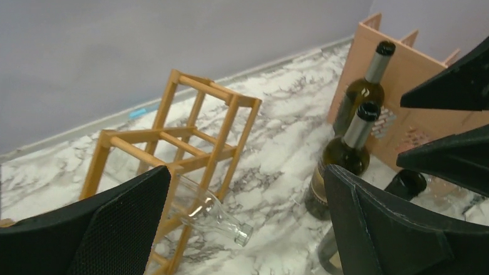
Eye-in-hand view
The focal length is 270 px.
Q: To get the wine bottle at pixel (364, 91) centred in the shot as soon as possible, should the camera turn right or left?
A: right
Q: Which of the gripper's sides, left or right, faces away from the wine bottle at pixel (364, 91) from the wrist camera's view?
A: left
